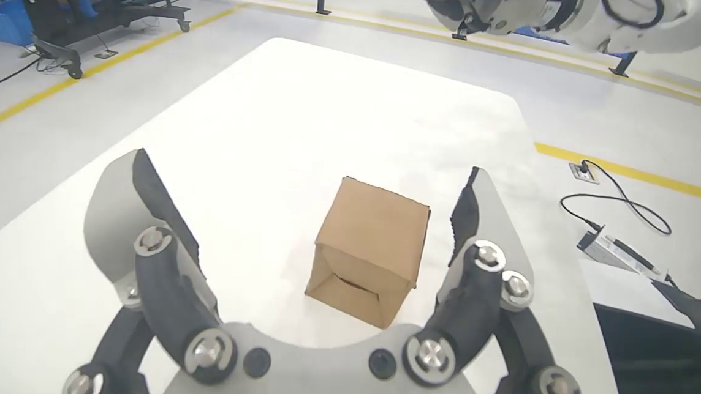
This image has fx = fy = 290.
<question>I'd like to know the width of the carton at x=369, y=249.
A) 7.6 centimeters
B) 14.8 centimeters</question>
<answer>A</answer>
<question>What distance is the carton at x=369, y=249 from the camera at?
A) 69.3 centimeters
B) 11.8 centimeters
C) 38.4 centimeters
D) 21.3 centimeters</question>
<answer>D</answer>
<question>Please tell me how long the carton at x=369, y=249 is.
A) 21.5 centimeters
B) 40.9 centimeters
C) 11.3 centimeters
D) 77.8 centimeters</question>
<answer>C</answer>
